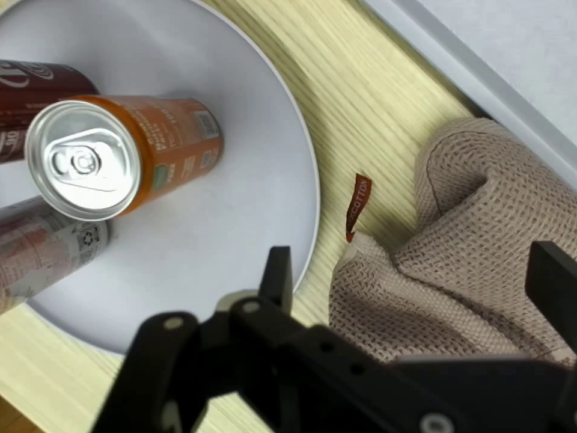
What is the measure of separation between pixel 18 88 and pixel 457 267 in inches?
9.92

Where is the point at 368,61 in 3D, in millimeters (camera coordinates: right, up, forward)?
(49, 94, 263)

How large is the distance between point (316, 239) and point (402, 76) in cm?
12.1

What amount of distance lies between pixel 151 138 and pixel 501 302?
20.9 cm

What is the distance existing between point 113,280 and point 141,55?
0.167 metres

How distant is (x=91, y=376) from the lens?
1.270ft

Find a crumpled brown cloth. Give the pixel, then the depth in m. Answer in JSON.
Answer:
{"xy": [497, 241], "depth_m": 0.212}

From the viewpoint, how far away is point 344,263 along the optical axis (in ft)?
0.956

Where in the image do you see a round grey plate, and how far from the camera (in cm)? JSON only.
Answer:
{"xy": [209, 252], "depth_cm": 32.2}

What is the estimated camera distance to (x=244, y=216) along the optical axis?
12.08 inches

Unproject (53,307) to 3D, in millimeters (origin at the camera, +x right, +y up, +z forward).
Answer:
(-181, -70, 358)

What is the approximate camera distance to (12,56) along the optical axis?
0.306 meters

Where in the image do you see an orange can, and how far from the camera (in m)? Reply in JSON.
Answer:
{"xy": [173, 144], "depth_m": 0.225}

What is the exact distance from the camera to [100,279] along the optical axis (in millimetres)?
349

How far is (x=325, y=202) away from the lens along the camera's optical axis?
11.65 inches

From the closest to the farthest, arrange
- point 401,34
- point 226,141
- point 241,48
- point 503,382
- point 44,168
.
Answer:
1. point 503,382
2. point 44,168
3. point 401,34
4. point 241,48
5. point 226,141

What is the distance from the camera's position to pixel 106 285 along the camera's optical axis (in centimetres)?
35.0

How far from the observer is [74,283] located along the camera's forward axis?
0.354m

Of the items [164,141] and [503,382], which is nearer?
[503,382]

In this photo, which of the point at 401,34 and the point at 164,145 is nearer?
the point at 164,145
